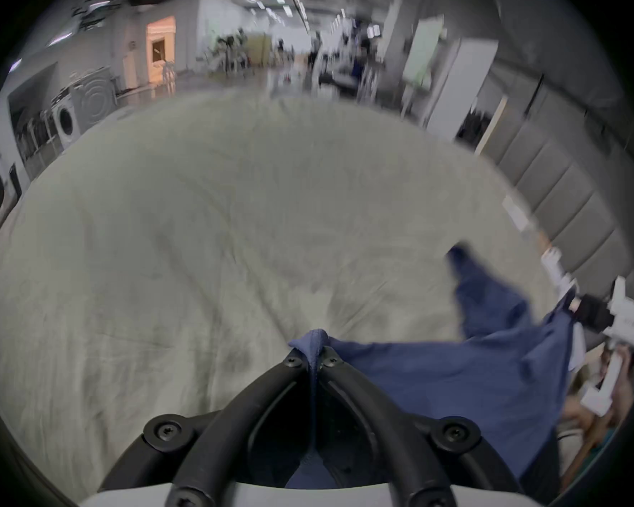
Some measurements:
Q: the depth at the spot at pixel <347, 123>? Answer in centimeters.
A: Around 45.7 cm.
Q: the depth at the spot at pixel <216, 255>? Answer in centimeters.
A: Around 17.1 cm.
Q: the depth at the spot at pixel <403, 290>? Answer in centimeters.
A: Around 19.7 cm.
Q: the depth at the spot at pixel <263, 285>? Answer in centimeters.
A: Around 16.6 cm.
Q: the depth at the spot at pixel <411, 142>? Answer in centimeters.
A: Around 50.3 cm.
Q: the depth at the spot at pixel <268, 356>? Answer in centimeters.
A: Around 13.5 cm.
